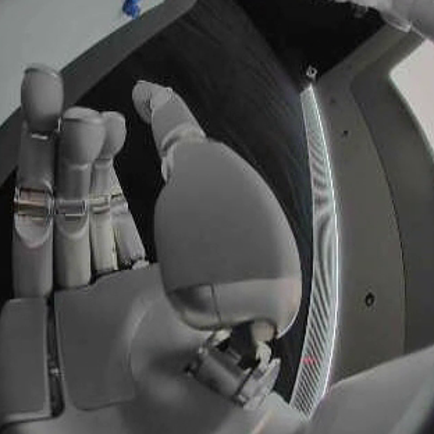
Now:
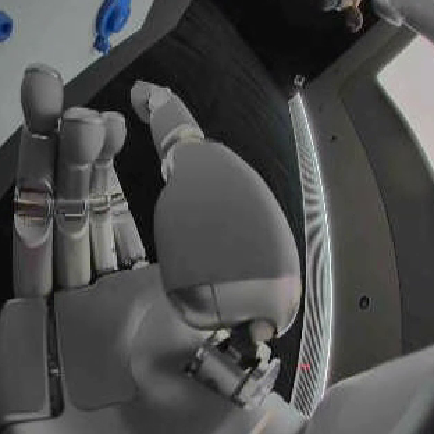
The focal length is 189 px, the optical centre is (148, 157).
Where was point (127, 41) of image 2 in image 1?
[151, 11]
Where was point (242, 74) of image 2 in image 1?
[255, 62]
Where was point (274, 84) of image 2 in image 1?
[286, 74]
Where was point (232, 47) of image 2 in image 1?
[245, 35]
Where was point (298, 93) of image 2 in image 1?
[310, 85]
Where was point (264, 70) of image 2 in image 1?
[276, 60]
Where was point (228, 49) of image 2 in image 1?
[241, 36]
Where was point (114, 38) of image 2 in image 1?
[144, 2]
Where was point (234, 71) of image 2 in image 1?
[246, 58]
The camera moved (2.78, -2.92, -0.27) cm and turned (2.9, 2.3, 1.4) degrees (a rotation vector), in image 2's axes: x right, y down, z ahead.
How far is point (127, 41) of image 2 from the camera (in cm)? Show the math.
Same point in image 1: (151, 11)
Lens distortion: too large to triangulate
Depth ~ 35.8 cm
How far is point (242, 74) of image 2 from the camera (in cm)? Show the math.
Same point in image 1: (255, 62)
Lens distortion: too large to triangulate
Depth ~ 158.6 cm
